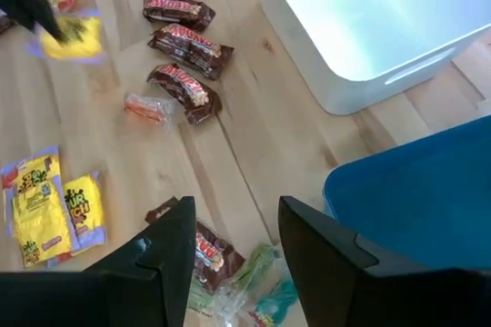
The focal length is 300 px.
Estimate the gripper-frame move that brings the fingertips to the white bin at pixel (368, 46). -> right 14.4 centimetres / up 6.0 centimetres / forward 22.7 centimetres
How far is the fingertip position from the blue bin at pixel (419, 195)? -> 22.0 centimetres
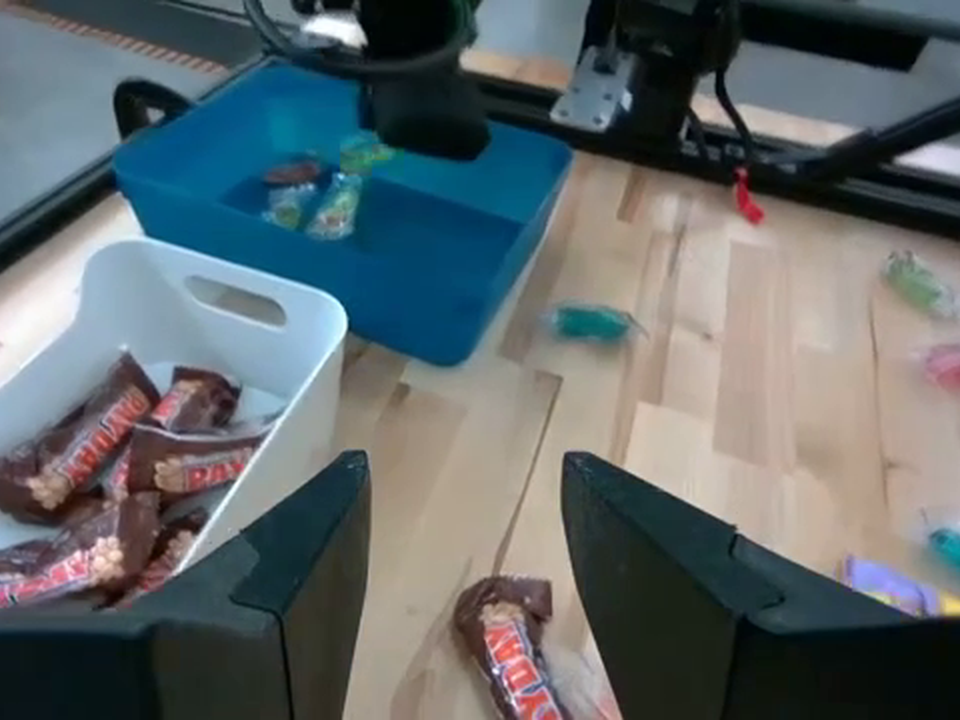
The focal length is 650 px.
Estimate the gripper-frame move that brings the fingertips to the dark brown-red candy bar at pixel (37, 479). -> left 17.3 centimetres / down 8.7 centimetres / forward 15.0 centimetres
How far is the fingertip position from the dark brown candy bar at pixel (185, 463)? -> 19.8 centimetres
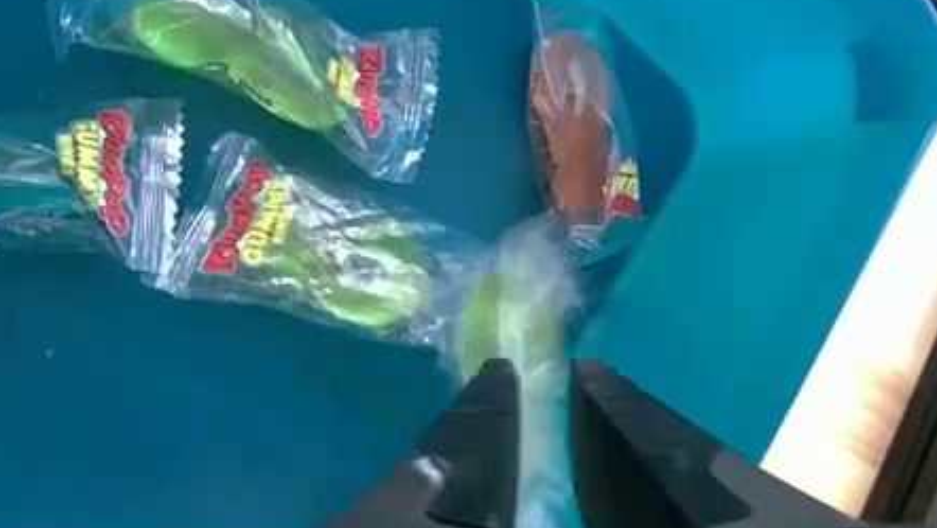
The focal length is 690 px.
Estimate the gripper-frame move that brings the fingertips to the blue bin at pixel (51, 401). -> left 10.2 centimetres / down 1.8 centimetres / forward 2.8 centimetres
